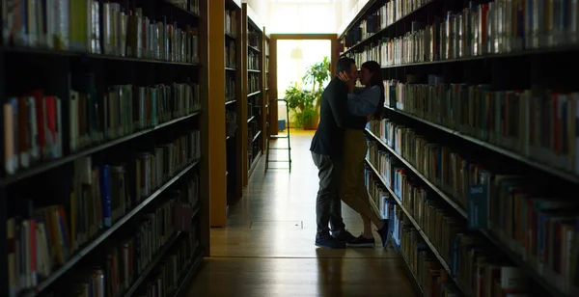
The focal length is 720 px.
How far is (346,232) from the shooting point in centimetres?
630

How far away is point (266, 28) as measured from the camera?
14852 millimetres

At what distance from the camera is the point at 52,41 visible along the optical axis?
2457 millimetres

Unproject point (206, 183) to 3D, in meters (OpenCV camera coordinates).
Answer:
(-0.65, 0.27, 5.63)

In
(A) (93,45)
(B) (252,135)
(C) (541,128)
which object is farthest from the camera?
(B) (252,135)

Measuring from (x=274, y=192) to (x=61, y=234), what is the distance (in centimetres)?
654

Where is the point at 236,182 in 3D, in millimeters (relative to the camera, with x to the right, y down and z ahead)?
(-620, 404, 8523)

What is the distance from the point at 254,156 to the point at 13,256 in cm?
947

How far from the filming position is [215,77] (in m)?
6.71

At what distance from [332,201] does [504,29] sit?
342 centimetres

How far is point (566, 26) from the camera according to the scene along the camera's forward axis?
88.0 inches

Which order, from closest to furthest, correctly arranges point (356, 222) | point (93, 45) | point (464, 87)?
point (93, 45), point (464, 87), point (356, 222)

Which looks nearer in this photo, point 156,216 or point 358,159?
point 156,216

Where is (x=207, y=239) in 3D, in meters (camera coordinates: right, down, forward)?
(-0.65, 0.73, 5.76)

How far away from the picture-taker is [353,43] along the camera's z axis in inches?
419

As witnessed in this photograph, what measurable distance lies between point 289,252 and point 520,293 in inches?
133

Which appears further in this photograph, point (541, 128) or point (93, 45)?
point (93, 45)

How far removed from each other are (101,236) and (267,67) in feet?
43.3

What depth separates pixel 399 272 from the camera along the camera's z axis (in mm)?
5406

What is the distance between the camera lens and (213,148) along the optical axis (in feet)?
22.5

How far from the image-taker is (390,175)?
6316 millimetres

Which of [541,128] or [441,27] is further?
[441,27]

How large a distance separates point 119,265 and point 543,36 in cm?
214
